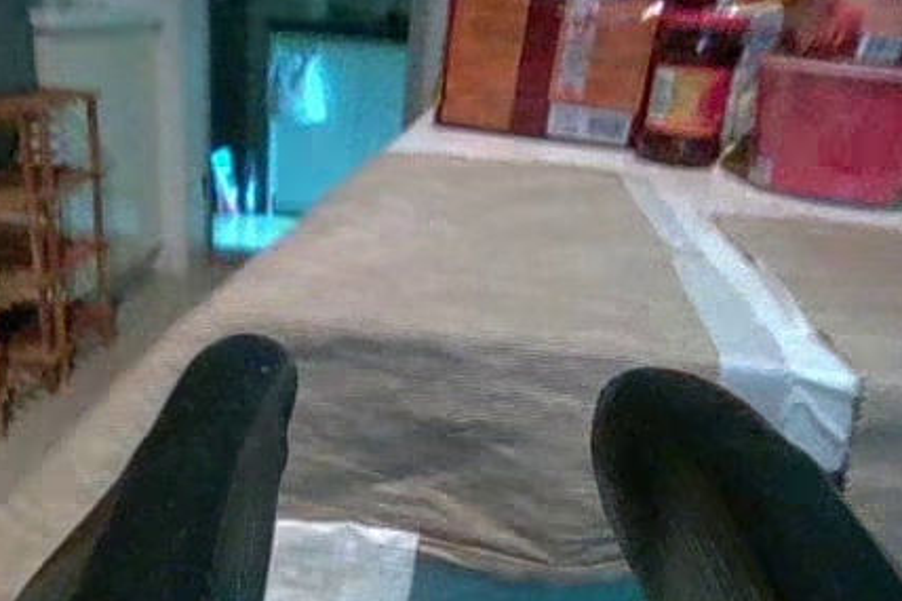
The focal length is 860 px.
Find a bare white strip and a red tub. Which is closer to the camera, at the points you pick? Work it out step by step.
Bare white strip: at (736, 304), depth: about 33.9 cm
Red tub: at (852, 123), depth: about 50.9 cm
Comparison: 33.9 < 50.9
Closer to the camera: bare white strip
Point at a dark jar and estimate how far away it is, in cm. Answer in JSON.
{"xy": [685, 81], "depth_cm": 60.7}
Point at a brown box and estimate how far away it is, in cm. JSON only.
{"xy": [546, 51], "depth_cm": 66.4}
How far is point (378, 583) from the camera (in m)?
0.326
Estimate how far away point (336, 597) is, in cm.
32.5
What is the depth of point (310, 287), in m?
0.317
